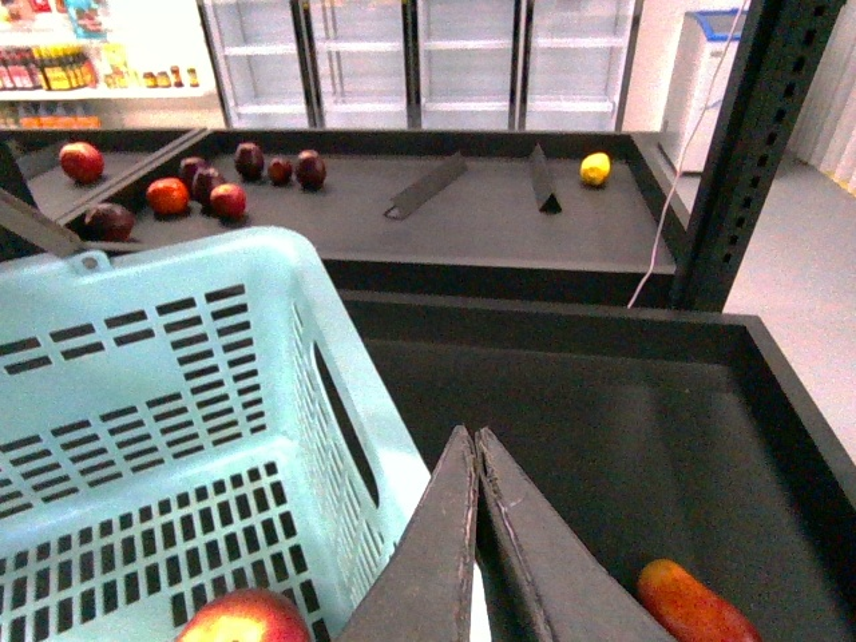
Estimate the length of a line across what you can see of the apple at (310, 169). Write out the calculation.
True span ≈ 9.8 cm
Edges: (310, 150), (310, 189)
Apparent span = 189 − 150 = 39 px
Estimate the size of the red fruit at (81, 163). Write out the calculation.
True span ≈ 11.0 cm
Edges: (81, 142), (81, 183)
Apparent span = 183 − 142 = 41 px
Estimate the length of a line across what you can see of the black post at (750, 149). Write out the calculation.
True span ≈ 7.9 cm
Edges: (715, 135), (780, 161)
Apparent span = √((780 − 715)² + (161 − 135)²) = 70 px
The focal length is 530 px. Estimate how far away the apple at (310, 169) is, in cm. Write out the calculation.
Distance = focal length × true span / apparent span = 530 × 9.8 / 39 = 133.2 cm
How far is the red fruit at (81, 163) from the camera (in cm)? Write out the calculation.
Distance = focal length × true span / apparent span = 530 × 11.0 / 41 = 142.2 cm
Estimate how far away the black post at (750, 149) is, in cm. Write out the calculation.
Distance = focal length × true span / apparent span = 530 × 7.9 / 70 = 59.8 cm
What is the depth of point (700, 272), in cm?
73.8
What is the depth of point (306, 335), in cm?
31.3
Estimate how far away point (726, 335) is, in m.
0.732
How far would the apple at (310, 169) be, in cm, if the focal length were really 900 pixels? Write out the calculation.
Distance = focal length × true span / apparent span = 900 × 9.8 / 39 = 226.2 cm
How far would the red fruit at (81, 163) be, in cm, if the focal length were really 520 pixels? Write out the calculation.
Distance = focal length × true span / apparent span = 520 × 11.0 / 41 = 139.5 cm
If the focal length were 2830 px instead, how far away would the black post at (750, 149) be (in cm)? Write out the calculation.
Distance = focal length × true span / apparent span = 2830 × 7.9 / 70 = 319.4 cm
